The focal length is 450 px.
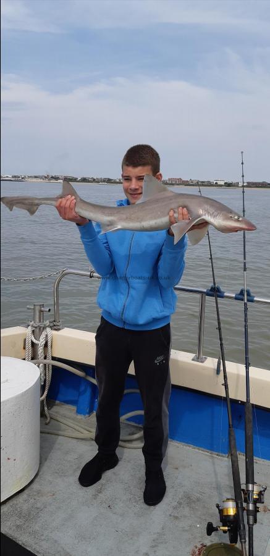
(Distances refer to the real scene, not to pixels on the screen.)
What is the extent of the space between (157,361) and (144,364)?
8cm

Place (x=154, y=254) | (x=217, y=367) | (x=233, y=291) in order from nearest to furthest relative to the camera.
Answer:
(x=154, y=254), (x=217, y=367), (x=233, y=291)

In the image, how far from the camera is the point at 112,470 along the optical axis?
337cm

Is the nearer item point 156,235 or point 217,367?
point 156,235

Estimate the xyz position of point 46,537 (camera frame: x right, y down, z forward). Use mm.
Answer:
(-527, 1536, 2678)

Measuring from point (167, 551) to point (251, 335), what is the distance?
23.4ft

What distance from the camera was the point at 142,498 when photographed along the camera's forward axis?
3.07 m

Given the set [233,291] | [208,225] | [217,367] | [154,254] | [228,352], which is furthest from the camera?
[233,291]

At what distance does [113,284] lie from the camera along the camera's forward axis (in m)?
3.00

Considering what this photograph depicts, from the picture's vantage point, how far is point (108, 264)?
9.65ft

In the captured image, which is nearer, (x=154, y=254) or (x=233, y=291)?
(x=154, y=254)

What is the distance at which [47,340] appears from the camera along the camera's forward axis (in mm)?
4039

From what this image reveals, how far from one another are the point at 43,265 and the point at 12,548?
44.2ft

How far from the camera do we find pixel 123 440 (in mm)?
3732

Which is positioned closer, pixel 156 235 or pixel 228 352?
pixel 156 235

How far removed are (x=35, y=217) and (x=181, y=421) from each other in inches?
1063

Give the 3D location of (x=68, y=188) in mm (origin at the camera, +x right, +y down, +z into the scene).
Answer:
(-379, -511, 2568)

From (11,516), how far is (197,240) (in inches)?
81.3

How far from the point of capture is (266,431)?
3.46 metres

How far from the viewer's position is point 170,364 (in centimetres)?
364

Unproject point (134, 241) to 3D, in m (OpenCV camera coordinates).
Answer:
(0.00, -0.23, 2.89)

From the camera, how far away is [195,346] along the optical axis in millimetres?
8820

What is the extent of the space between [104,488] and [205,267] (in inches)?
495
